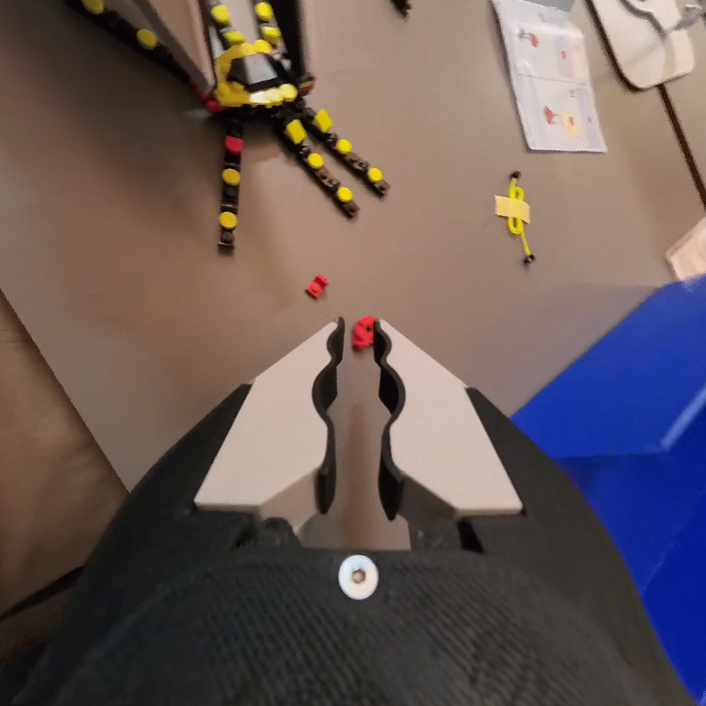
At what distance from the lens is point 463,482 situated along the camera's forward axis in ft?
0.222

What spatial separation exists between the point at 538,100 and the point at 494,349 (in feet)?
0.727

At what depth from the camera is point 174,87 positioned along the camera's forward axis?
170 mm

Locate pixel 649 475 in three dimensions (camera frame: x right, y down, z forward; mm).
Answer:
(257, 106, 275)

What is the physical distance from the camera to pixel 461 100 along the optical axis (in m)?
0.241

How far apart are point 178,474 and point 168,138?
6.87 inches

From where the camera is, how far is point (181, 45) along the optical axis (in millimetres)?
95

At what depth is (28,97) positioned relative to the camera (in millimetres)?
148

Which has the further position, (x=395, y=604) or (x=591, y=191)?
(x=591, y=191)

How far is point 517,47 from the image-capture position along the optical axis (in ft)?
0.865

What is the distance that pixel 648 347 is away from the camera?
0.206 m

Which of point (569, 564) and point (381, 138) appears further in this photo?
point (381, 138)

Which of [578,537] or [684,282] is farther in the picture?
[684,282]

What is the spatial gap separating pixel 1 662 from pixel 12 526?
0.135m

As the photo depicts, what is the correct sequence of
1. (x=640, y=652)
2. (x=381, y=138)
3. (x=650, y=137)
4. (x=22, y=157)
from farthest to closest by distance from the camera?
1. (x=650, y=137)
2. (x=381, y=138)
3. (x=22, y=157)
4. (x=640, y=652)

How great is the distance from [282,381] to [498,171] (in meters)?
0.250

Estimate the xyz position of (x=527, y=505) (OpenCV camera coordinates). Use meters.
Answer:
(0.034, 0.030, 0.063)

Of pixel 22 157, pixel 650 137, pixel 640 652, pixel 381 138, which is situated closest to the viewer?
pixel 640 652

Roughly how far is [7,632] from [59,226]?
261 millimetres

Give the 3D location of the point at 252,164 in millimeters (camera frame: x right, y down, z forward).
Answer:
(-54, -104, 181)

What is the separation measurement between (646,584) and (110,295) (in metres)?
0.422

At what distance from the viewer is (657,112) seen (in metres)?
0.340

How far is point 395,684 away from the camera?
40 millimetres
